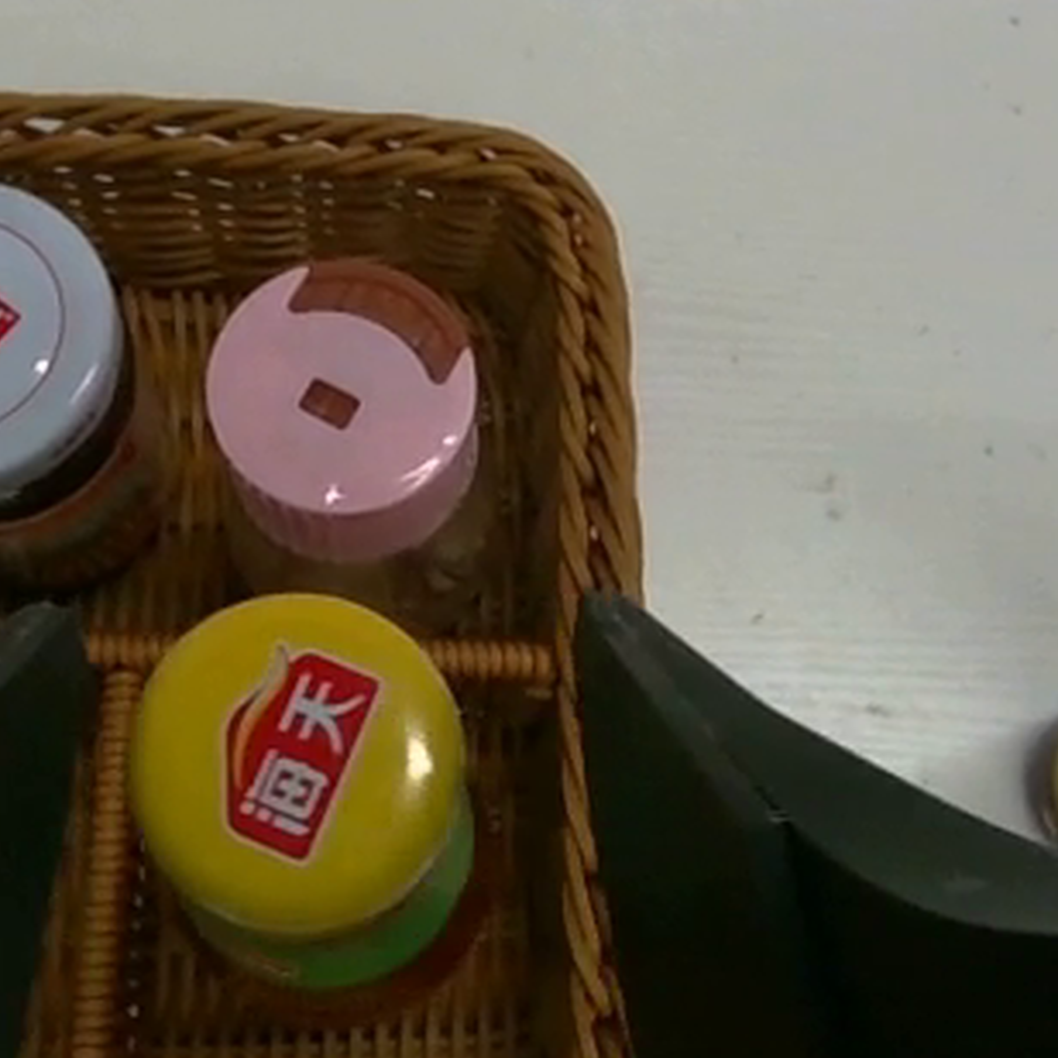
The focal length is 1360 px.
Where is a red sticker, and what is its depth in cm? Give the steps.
Position in the image: (300, 726)
Endpoints: (250, 839), (325, 658)
Size in pixels = sqrt((325 - 250)**2 + (839 - 658)**2) = 196 px
Physical size ~ 1.9 cm
Distance = focal length * physical size / size in pixels = 1360 * 1.9 / 196 = 13.2 cm
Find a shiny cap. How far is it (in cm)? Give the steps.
Position in the image: (345, 372)
Endpoints: (341, 262), (341, 561)
Size in pixels = 561 - 262 = 299 px
Physical size ~ 5.3 cm
Distance = focal length * physical size / size in pixels = 1360 * 5.3 / 299 = 24.1 cm
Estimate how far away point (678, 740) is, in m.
0.099
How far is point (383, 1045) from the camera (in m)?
0.293
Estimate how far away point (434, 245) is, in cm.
33.7
